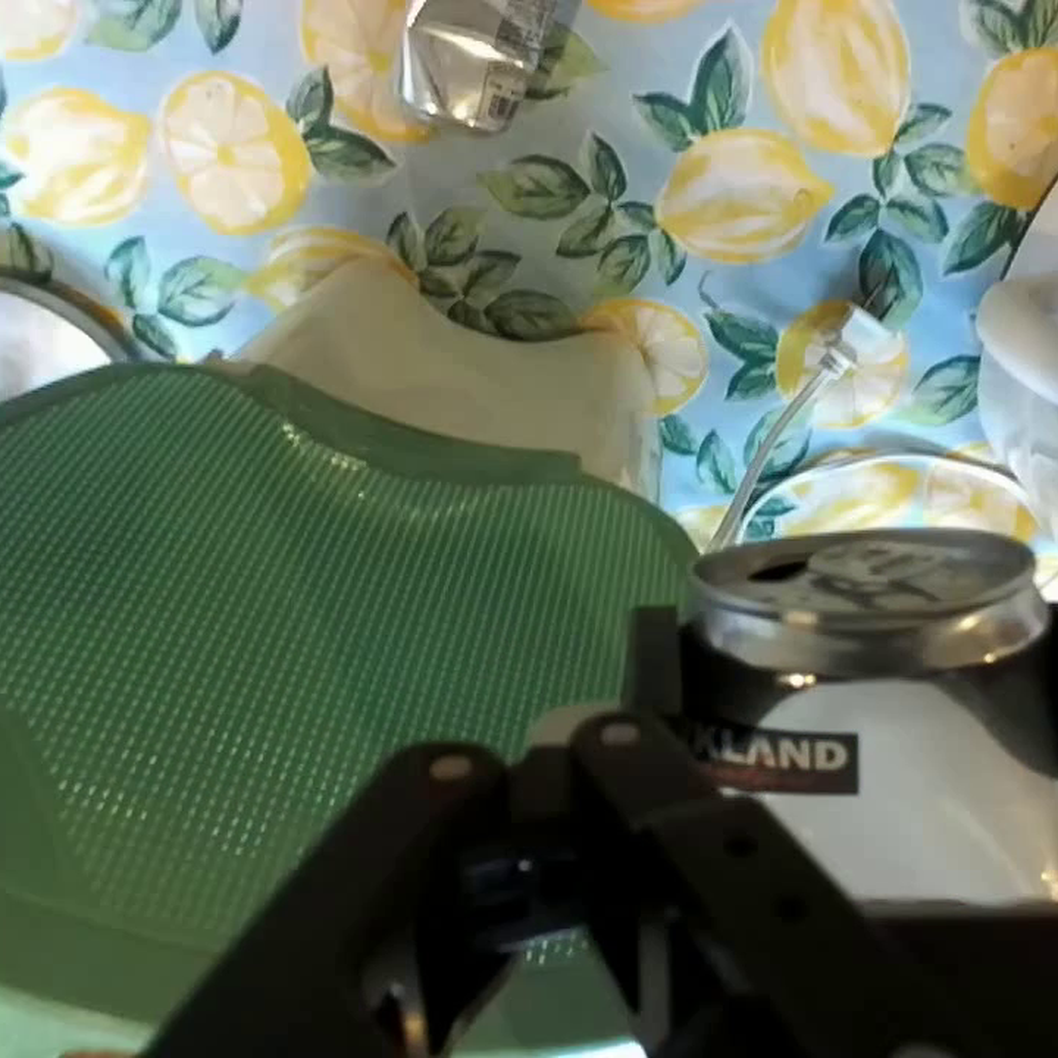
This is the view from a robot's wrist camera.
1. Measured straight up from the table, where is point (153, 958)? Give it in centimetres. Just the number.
42.0
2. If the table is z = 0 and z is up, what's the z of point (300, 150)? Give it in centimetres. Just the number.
0.0
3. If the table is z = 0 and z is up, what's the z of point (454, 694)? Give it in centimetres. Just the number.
34.7
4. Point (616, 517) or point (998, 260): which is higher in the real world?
point (616, 517)
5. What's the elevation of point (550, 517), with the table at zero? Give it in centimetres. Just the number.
27.3
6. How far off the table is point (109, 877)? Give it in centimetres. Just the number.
40.7
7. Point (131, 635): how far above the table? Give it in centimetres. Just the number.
35.3
